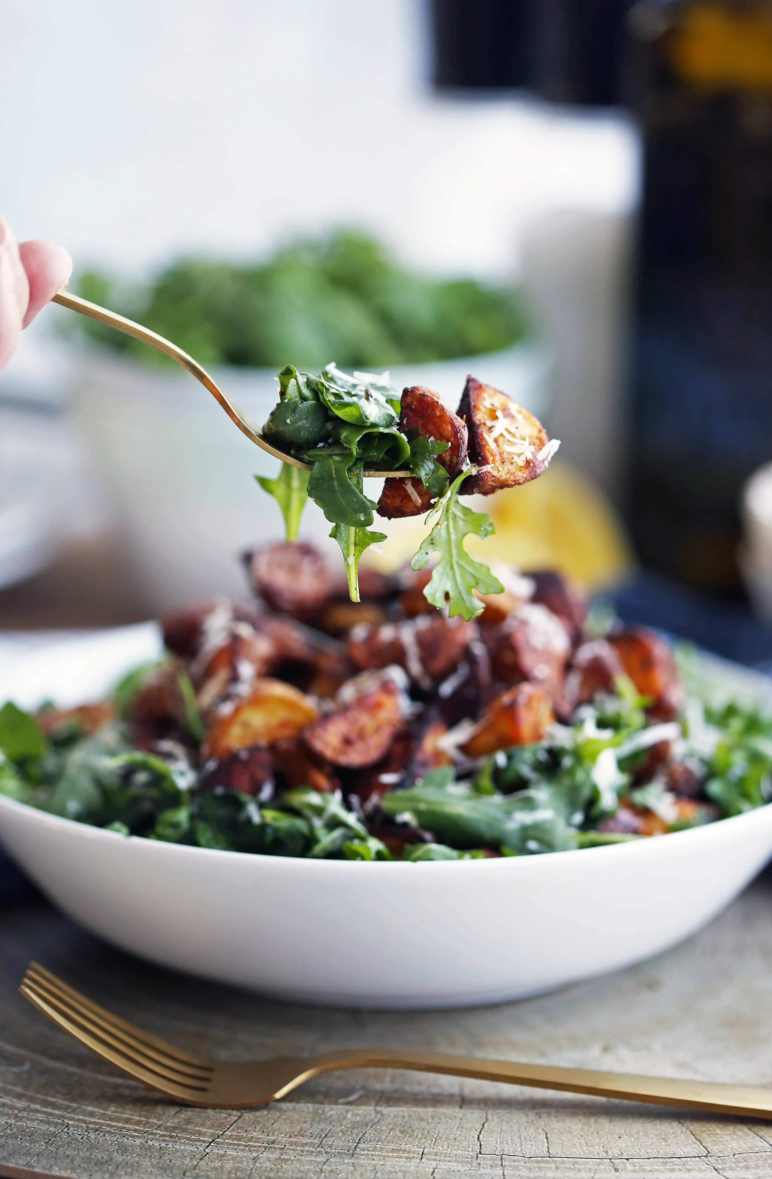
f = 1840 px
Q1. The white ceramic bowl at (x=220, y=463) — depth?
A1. 858 millimetres

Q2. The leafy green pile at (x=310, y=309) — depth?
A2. 889 millimetres

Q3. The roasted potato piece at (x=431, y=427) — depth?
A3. 488 millimetres

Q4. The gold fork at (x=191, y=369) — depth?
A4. 477 millimetres

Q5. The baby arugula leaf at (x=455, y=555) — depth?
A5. 496 millimetres

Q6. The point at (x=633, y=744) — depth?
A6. 581 millimetres

